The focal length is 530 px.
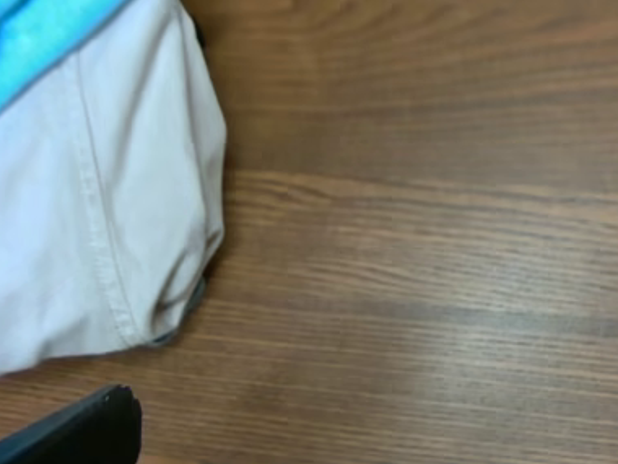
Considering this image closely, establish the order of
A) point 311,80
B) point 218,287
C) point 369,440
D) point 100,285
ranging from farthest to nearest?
1. point 311,80
2. point 218,287
3. point 369,440
4. point 100,285

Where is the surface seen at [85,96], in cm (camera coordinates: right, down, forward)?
(-9.4, -5.8, 24.4)

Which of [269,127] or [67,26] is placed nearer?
[67,26]

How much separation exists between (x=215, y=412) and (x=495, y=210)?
188 mm

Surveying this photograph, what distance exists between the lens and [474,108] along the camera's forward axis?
12.09 inches

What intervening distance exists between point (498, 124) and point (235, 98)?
162 mm

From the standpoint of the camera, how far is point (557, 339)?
26.6 cm

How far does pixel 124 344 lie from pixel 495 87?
24.5cm

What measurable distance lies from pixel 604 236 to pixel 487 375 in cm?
10.2

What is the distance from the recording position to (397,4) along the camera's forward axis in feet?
1.095

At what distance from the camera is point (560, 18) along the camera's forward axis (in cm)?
31.2

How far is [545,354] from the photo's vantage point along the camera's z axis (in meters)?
0.265

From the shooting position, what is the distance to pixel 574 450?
25.1cm

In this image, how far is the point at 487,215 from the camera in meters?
0.289

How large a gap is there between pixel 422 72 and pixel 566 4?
10.5 centimetres

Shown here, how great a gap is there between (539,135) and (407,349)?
0.146 metres

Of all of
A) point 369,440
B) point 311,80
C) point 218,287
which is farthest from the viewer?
point 311,80

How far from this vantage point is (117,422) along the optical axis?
0.310 ft

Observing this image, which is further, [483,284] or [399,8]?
[399,8]

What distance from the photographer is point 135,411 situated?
103 millimetres

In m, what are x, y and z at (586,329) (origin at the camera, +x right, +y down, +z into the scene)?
(0.149, 0.053, 0.264)

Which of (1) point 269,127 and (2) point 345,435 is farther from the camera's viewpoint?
(1) point 269,127

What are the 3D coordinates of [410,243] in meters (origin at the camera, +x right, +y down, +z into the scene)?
(0.058, 0.006, 0.293)
